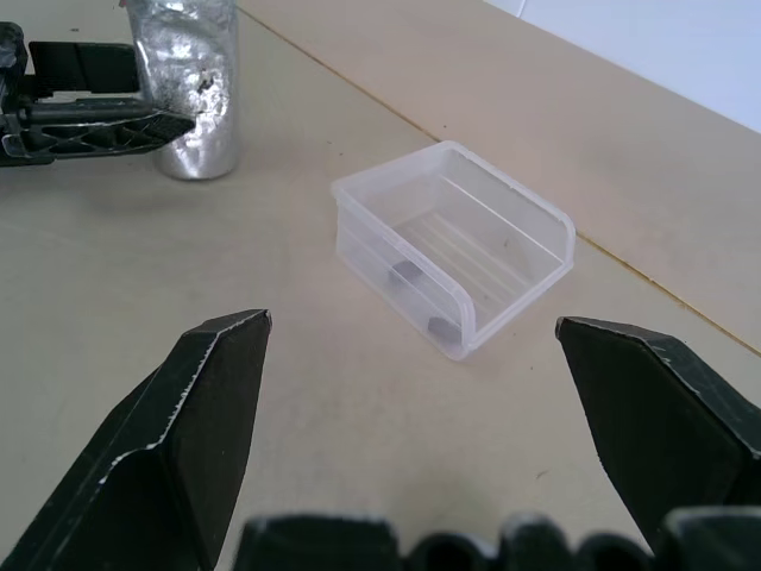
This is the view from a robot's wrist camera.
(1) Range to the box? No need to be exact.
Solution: Approx. 23 cm.
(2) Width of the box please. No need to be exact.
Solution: Approx. 11 cm.
